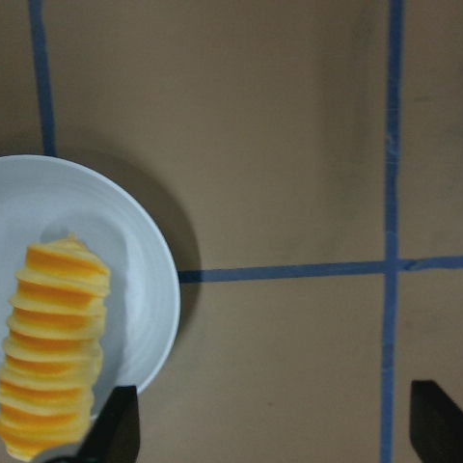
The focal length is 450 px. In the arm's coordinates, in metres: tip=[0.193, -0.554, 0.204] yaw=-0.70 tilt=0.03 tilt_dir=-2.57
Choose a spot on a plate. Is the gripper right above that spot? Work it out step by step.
Plate: pixel (8, 203)
Spot straight below the gripper: (255, 266)
Gap right in the picture ≈ -0.197 m
Gap up in the picture ≈ 0.059 m
Picture right, in the arm's axes = (cos(yaw), sin(yaw)) = (cos(-0.70), sin(-0.70)) = (0.765, -0.644)
Picture up, in the arm's axes = (-sin(yaw), cos(yaw)) = (0.644, 0.765)
Move = gap right * picture right + gap up * picture up = -0.197 * (0.765, -0.644) + 0.059 * (0.644, 0.765) = (-0.113, 0.172) m
Target = tip + move = (0.193, -0.554) + (-0.113, 0.172) = (0.080, -0.382) m
Distance to move = sqrt((-0.113)^2 + 0.172^2) = 0.206 m
Lined up (within 0.02 m)? 0.206 >= 0.02, so no
